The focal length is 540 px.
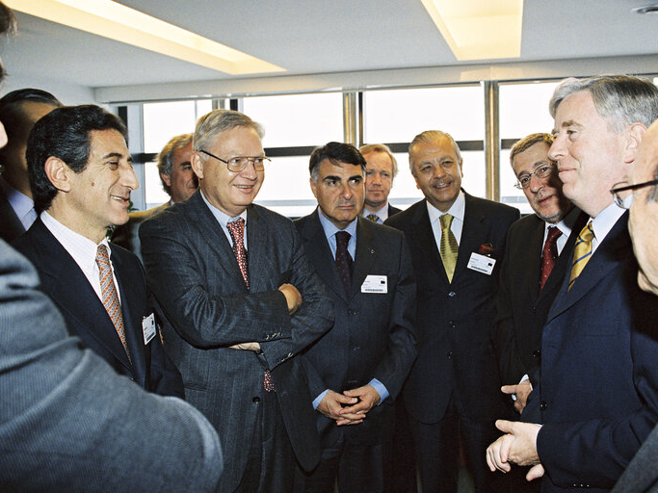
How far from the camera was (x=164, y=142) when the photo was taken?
1018cm

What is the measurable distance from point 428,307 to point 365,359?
0.60 metres

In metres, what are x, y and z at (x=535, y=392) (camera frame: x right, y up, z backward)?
(0.74, -0.52, -1.93)

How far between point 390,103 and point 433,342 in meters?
6.64

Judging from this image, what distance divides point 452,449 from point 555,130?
81.7 inches

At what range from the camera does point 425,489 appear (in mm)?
3215

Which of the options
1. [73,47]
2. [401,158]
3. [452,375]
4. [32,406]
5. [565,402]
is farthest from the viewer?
[401,158]

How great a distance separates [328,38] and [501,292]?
4.70m

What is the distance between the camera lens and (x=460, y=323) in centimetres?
321

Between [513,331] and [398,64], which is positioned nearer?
[513,331]

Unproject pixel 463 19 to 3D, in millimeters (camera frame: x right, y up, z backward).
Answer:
(2032, 3416, -8131)

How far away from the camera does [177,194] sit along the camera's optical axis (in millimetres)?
4194

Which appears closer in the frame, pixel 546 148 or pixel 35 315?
pixel 35 315

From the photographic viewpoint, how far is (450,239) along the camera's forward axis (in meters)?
3.45

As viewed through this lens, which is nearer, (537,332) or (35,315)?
(35,315)

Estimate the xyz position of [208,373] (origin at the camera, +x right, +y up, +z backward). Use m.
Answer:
(-0.49, -0.52, -2.24)

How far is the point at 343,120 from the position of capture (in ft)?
30.3

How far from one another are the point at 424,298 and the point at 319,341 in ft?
2.60

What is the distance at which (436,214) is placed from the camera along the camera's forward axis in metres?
3.55

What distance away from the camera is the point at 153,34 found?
7618 mm

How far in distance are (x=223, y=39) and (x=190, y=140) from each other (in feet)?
9.78

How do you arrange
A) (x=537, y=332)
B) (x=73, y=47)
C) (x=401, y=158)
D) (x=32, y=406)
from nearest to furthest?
(x=32, y=406), (x=537, y=332), (x=73, y=47), (x=401, y=158)

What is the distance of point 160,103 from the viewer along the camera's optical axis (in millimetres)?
10152
